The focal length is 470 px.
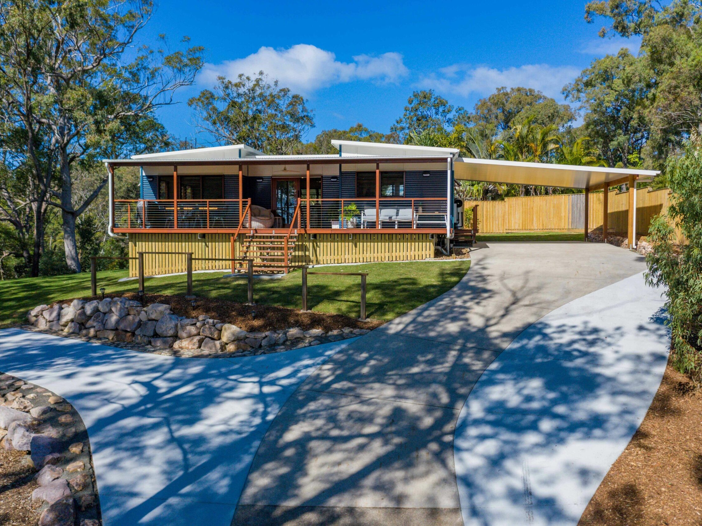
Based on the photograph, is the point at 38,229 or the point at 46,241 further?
the point at 46,241

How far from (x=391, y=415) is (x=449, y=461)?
3.29 feet

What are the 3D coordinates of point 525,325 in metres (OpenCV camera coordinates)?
(3.01, 1.08, 7.95)

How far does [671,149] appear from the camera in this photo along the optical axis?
89.9 ft

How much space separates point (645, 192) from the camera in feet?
53.7

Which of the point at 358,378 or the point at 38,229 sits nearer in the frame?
the point at 358,378

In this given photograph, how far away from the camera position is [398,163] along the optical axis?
626 inches

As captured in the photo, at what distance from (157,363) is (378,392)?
12.4ft

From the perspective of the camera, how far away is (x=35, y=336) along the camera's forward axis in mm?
9498

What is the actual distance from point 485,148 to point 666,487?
27542 mm

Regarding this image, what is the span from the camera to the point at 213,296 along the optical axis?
1055cm

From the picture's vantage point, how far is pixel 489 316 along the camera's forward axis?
28.0 feet

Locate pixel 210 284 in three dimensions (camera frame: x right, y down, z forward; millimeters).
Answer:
(-3558, 557, 11969)

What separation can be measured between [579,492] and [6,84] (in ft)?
87.9

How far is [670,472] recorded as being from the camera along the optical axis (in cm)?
420

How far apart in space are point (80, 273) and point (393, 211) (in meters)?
13.7

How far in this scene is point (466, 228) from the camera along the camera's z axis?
22.3m

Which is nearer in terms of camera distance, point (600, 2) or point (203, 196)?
point (203, 196)

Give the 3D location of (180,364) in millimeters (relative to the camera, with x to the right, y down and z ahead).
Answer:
(-2695, 1609, 7465)

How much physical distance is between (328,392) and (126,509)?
8.61 ft

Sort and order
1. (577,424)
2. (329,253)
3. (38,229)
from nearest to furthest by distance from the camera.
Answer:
(577,424) < (329,253) < (38,229)

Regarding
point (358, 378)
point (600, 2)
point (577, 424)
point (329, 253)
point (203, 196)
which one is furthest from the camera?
point (600, 2)

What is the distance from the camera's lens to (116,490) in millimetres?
4266
